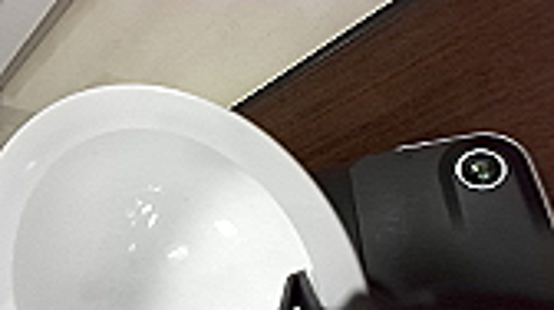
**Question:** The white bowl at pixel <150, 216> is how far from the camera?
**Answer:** 6.8in

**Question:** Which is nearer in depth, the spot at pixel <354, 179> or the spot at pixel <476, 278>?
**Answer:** the spot at pixel <476, 278>

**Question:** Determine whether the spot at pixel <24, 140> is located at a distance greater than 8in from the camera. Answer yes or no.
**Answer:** no

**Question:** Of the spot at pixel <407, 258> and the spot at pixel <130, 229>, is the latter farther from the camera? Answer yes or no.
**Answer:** no

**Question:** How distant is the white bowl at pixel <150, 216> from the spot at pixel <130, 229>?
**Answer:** 0.5in

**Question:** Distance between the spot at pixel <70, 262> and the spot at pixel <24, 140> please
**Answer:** 2.7in

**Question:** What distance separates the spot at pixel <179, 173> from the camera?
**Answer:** 6.3in

